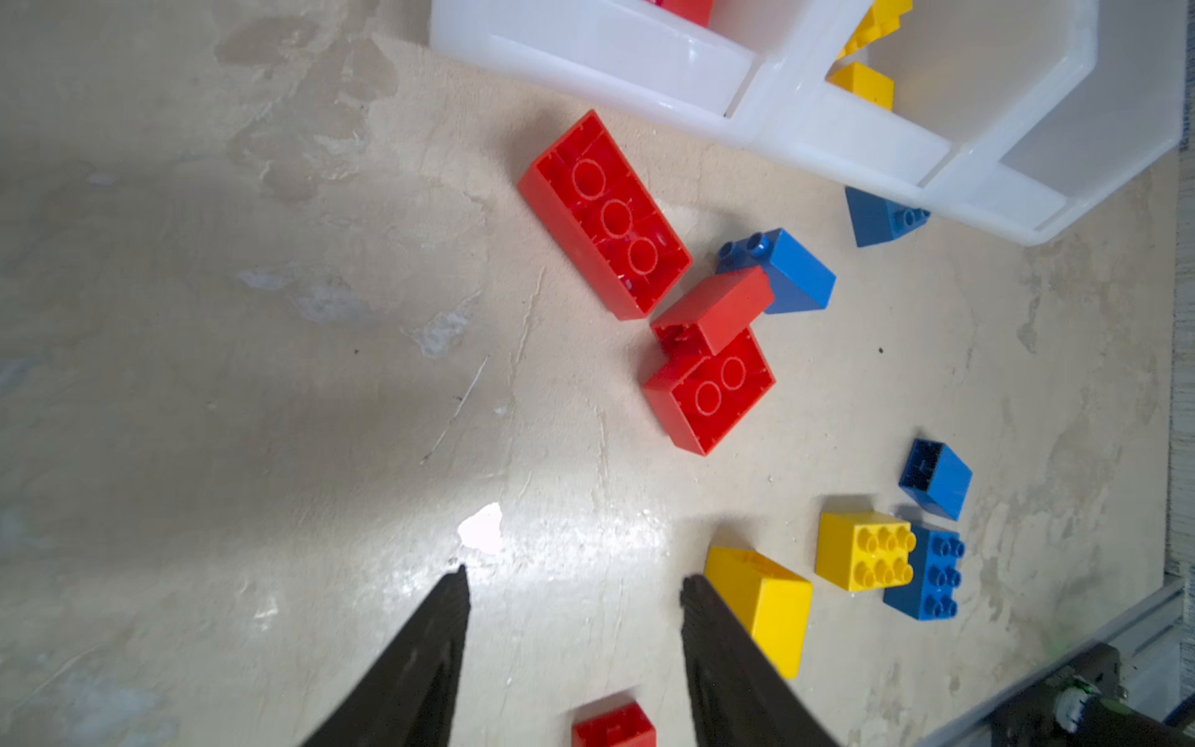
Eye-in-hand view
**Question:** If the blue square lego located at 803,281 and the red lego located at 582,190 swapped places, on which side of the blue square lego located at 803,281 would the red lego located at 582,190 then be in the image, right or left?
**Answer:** right

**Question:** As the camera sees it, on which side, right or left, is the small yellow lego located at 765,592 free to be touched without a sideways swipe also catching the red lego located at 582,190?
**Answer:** right

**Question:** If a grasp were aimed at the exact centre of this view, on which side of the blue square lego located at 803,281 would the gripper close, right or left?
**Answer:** left

